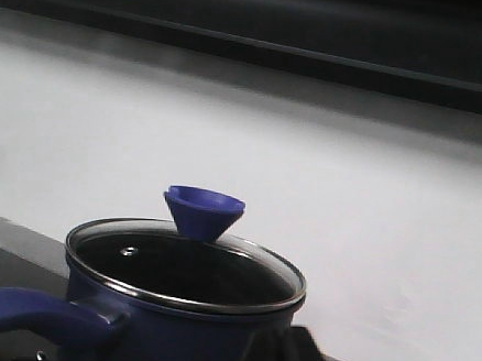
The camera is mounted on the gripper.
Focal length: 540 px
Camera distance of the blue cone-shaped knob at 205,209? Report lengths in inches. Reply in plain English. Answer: Along the camera's viewing axis, the blue cone-shaped knob at 205,209 is 14.7 inches out.
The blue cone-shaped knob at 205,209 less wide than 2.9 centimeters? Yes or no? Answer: No.
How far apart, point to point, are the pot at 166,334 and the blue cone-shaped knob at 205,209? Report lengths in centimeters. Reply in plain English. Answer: The Euclidean distance from the pot at 166,334 to the blue cone-shaped knob at 205,209 measures 9.3 centimeters.
